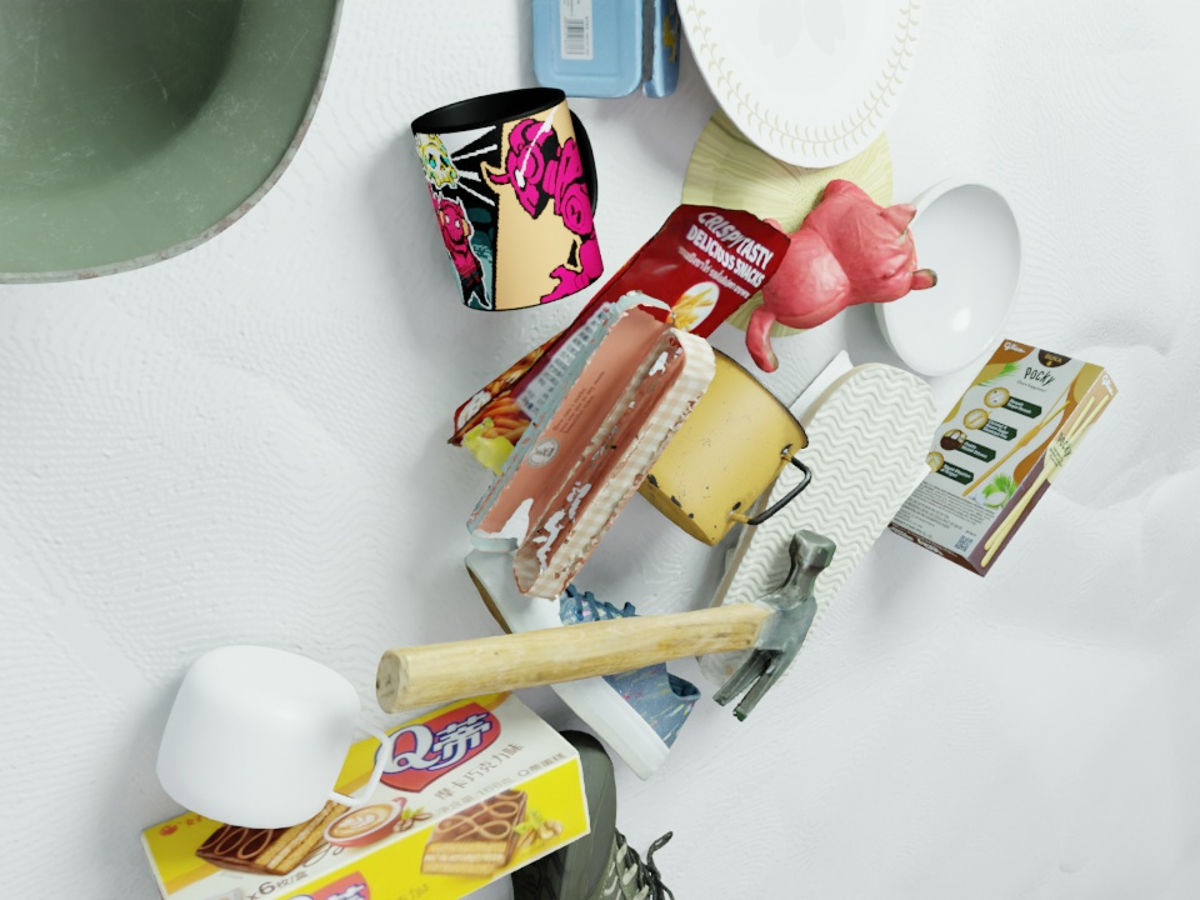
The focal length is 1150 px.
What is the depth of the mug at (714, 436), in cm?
73.5
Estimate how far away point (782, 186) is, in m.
0.75
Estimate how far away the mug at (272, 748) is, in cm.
62.4
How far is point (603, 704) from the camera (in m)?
0.71
